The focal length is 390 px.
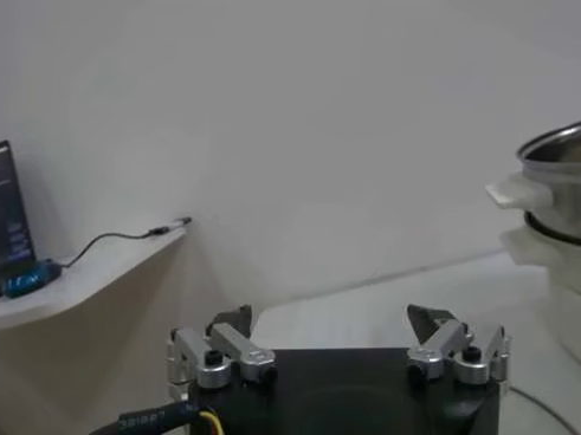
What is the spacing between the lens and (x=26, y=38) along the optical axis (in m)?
0.763

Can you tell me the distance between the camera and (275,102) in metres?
0.707

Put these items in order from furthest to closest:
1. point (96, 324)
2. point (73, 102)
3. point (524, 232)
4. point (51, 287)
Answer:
point (96, 324)
point (73, 102)
point (51, 287)
point (524, 232)

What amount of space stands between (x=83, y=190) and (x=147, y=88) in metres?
0.254

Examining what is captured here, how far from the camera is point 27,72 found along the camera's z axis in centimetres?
77.8

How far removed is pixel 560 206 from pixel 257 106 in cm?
52.1

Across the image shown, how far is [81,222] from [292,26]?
580mm

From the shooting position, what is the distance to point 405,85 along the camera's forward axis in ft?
2.167

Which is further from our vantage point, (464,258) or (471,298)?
(464,258)

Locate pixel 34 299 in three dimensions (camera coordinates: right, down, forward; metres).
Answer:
(-0.326, 0.105, 0.509)

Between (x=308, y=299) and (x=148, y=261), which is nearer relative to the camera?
(x=308, y=299)

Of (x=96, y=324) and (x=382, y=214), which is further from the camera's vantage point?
(x=96, y=324)

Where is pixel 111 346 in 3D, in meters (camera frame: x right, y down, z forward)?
(-0.400, 0.291, 0.886)

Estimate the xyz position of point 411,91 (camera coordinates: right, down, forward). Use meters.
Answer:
(0.209, -0.217, 0.661)

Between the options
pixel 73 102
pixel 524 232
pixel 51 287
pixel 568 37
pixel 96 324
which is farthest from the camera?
pixel 96 324

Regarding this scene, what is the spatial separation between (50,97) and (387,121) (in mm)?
653

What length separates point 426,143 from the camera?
26.59 inches

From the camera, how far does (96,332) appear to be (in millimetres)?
884

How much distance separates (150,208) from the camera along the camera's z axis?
31.37 inches

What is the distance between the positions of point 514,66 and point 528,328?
16.66 inches

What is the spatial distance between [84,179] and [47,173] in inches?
3.21

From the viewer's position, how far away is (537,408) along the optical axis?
13.84 inches

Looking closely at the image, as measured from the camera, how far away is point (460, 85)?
25.35 inches
